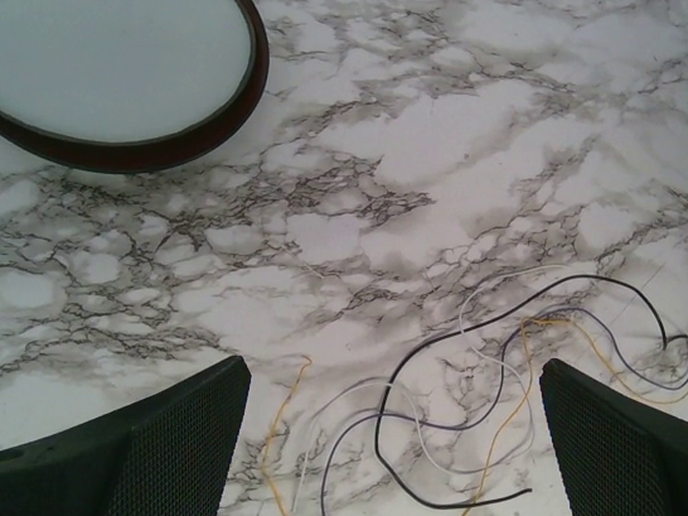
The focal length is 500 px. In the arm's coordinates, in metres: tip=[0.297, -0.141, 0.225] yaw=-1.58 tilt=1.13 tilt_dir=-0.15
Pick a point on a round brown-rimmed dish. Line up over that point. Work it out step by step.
Round brown-rimmed dish: at (172, 150)
Spot straight below the gripper: (299, 397)
Error right in the image ≈ -0.098 m
Error up in the image ≈ 0.164 m
Image right, in the arm's axes = (cos(yaw), sin(yaw)) = (cos(-1.58), sin(-1.58)) = (-0.009, -1.000)
Image up, in the arm's axes = (-sin(yaw), cos(yaw)) = (1.000, -0.009)
Move = error right × image right + error up × image up = -0.098 × (-0.009, -1.000) + 0.164 × (1.000, -0.009) = (0.165, 0.097) m
New position = tip + move = (0.297, -0.141) + (0.165, 0.097) = (0.462, -0.044) m
Distance to move = √(0.165² + 0.097²) = 0.191 m
Lined up already (within 0.02 m)? 0.191 ≥ 0.02, so no
